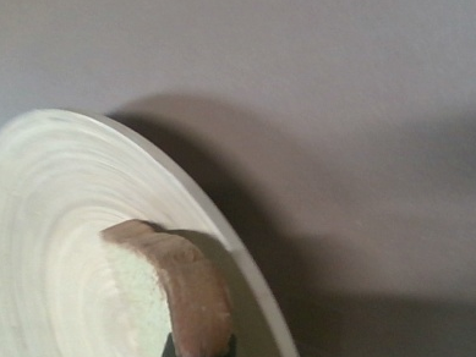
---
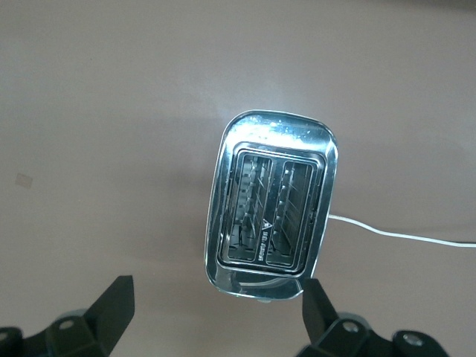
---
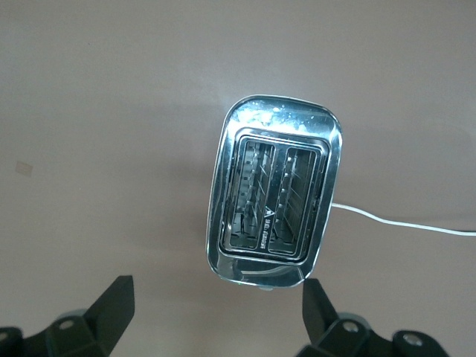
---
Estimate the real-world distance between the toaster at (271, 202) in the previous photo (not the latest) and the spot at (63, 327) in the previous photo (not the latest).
28.8 cm
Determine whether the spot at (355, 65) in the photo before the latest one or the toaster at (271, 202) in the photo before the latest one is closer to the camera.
The toaster at (271, 202) in the photo before the latest one
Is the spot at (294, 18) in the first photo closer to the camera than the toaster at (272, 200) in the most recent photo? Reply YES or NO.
YES
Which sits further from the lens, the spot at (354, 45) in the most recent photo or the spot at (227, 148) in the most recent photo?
The spot at (354, 45) in the most recent photo
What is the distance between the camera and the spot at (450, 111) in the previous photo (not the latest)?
53.6 cm
